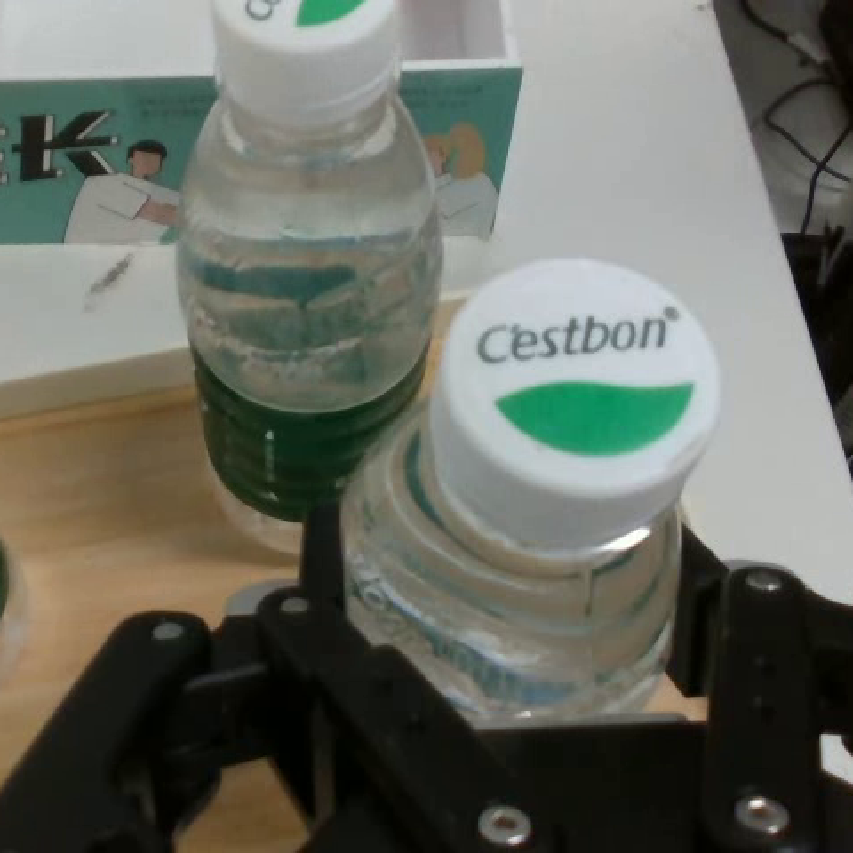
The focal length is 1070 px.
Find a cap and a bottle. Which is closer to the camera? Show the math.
Cap: at (304, 63), depth ≈ 17.5 cm
Bottle: at (310, 240), depth ≈ 20.5 cm
Compare the depths: 17.5 < 20.5
Answer: cap
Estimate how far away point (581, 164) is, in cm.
40.7
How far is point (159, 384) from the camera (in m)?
0.35
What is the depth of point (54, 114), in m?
0.34
